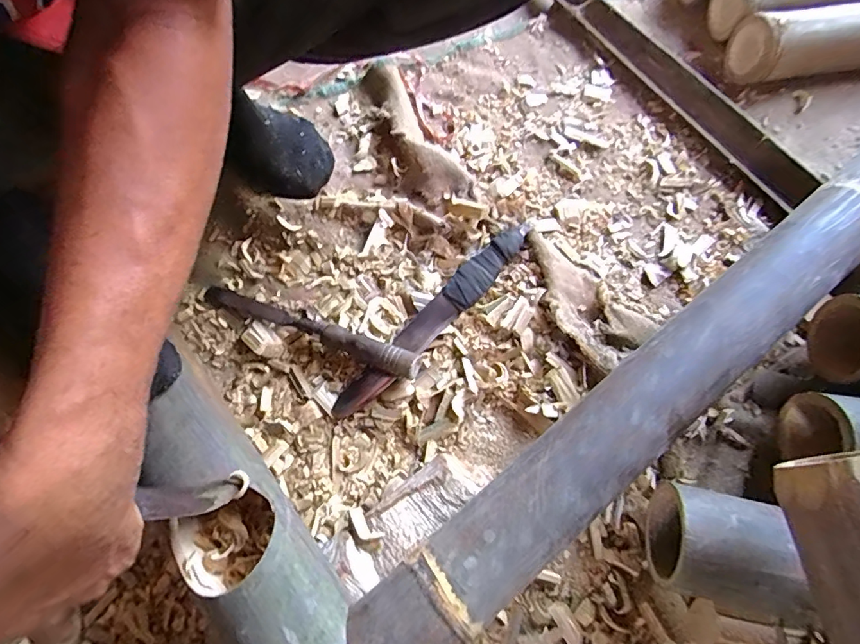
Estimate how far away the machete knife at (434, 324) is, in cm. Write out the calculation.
Opposite edges: (528, 223), (335, 417)
True span across the view: about 27.7 cm
Apparent span = sqrt((528 - 335)^2 + (417 - 223)^2) = 274 px
Focal length: about 480 px
Depth = focal length * true span / apparent span = 480 * 27.7 / 274 = 48.5 cm
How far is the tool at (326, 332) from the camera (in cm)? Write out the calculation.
Opposite edges: (204, 294), (418, 370)
True span across the view: about 22.6 cm
Apparent span = sqrt((418 - 204)^2 + (370 - 294)^2) = 227 px
Depth = focal length * true span / apparent span = 480 * 22.6 / 227 = 47.8 cm
